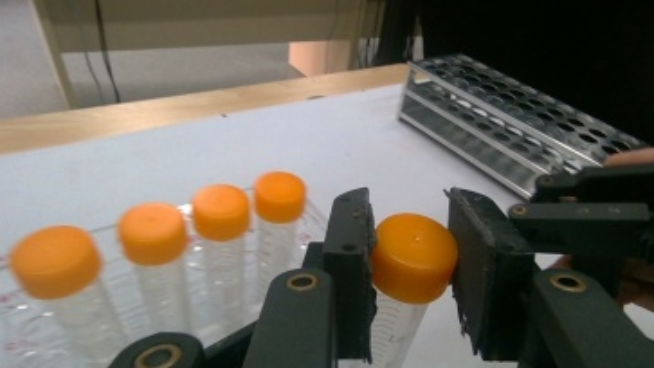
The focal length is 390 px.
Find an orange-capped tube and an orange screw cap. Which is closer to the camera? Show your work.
Orange-capped tube: at (415, 248), depth ≈ 9.8 cm
Orange screw cap: at (150, 226), depth ≈ 12.8 cm
Compare the depths: 9.8 < 12.8
Closer to the camera: orange-capped tube
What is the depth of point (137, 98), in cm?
174.9
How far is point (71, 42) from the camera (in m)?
1.213
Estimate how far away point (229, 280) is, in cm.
16.2
